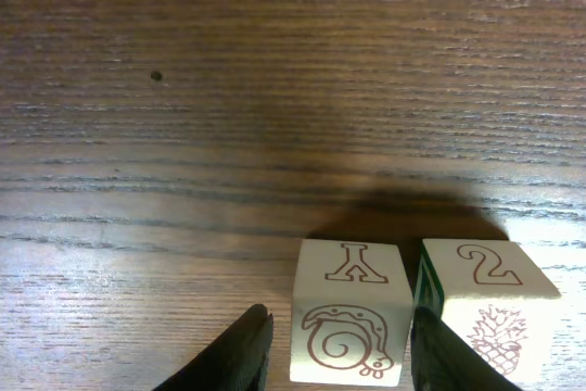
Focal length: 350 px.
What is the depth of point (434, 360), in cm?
7.3
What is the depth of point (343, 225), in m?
0.113
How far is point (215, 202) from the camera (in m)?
0.110
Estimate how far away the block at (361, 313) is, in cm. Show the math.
True span ≈ 3.0 cm
Opposite edges: (292, 309), (410, 316)
Span in the image = √((410 − 292)² + (316 − 309)²) = 118 px
Depth = focal length × true span / span in the image = 350 × 3.0 / 118 = 8.9 cm
